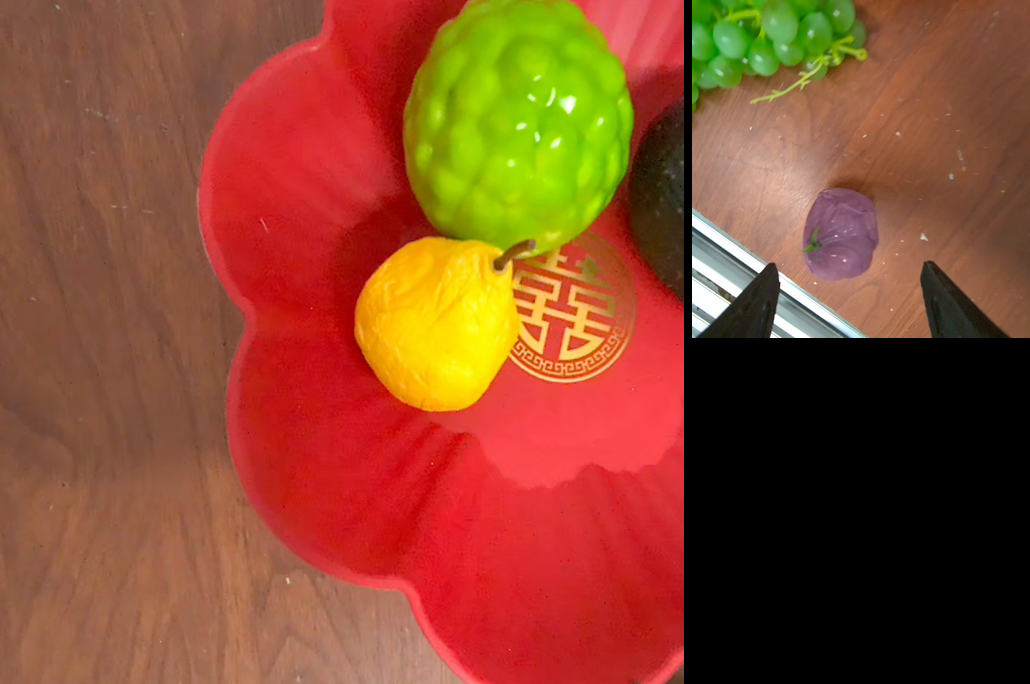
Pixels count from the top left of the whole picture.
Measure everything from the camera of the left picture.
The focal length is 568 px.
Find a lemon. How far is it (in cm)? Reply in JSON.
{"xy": [434, 323], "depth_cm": 17.1}
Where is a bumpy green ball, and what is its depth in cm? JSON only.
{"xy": [518, 124], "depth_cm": 16.4}
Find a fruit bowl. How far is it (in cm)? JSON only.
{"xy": [624, 572], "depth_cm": 19.4}
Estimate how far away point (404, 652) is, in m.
0.208
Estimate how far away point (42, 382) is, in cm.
20.7
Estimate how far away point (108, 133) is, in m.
0.216
